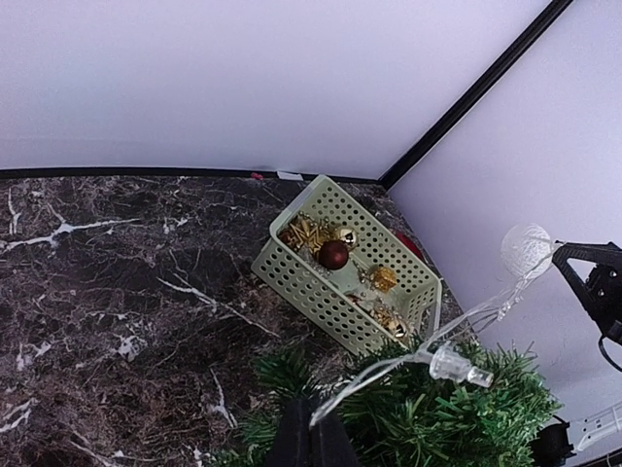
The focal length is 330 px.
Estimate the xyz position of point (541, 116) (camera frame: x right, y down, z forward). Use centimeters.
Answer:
(56.8, -28.0, 61.7)

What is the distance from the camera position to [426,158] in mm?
861

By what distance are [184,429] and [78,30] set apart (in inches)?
17.07

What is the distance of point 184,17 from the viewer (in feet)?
1.031

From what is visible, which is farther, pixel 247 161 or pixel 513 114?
pixel 513 114

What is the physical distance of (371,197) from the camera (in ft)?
2.619

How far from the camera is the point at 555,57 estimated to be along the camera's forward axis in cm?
56.2

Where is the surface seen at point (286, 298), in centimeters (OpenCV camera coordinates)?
(-2.3, 8.8, 45.7)

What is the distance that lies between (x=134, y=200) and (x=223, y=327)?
207 mm

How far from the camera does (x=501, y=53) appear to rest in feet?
2.097

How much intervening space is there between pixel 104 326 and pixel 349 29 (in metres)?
0.512

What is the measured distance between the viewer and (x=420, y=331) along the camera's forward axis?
50.1 centimetres

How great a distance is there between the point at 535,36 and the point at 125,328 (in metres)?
0.985

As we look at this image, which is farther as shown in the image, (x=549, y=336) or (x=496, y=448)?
(x=549, y=336)

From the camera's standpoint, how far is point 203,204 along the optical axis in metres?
0.481

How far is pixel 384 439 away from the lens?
13.4cm

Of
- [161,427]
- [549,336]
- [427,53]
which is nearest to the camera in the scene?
[161,427]

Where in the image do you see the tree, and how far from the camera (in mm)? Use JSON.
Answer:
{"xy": [437, 413], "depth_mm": 127}
